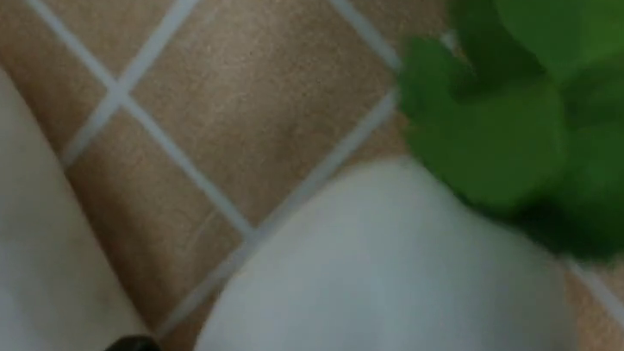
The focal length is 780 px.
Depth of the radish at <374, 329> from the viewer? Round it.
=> It's 10 centimetres away.
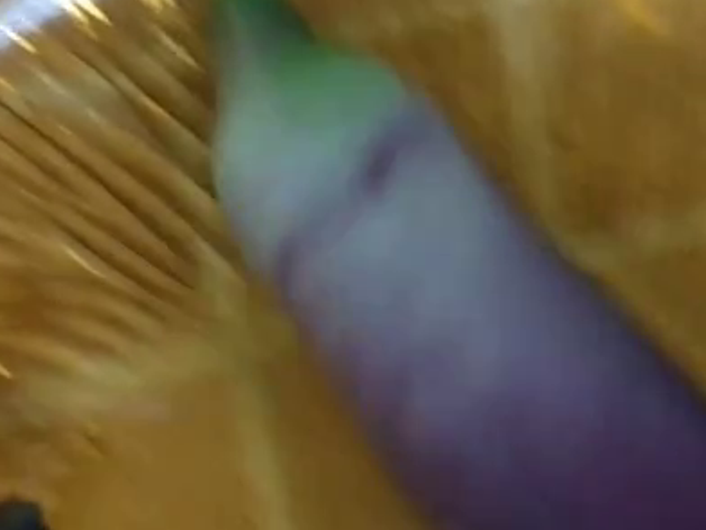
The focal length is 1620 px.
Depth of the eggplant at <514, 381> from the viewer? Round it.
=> It's 19 centimetres away.
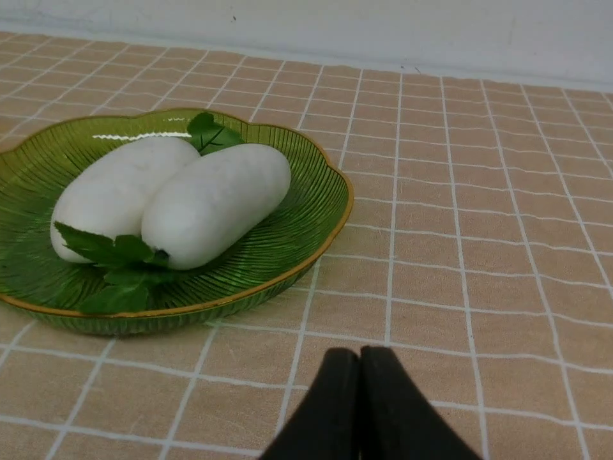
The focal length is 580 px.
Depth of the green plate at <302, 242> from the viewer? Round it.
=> It's 35 centimetres away.
